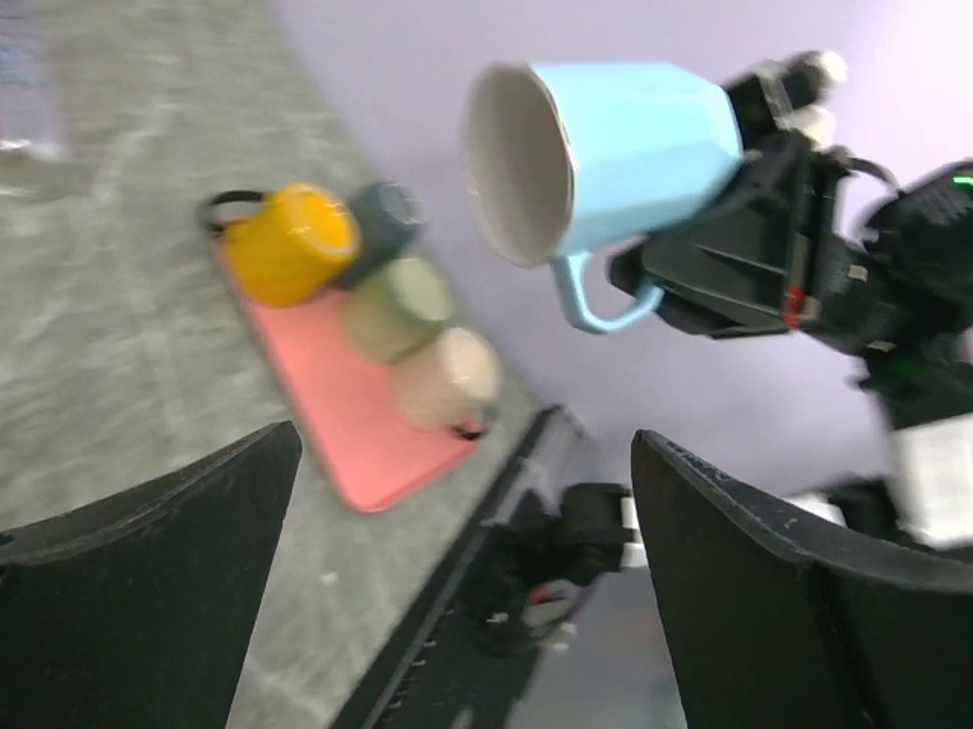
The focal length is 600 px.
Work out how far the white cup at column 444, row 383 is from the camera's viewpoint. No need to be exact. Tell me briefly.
Depth: 59 centimetres.

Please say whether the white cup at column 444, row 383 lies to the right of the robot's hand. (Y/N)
N

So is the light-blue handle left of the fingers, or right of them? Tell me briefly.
Should be right.

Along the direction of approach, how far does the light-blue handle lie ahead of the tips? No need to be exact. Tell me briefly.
10 centimetres in the pointing direction.

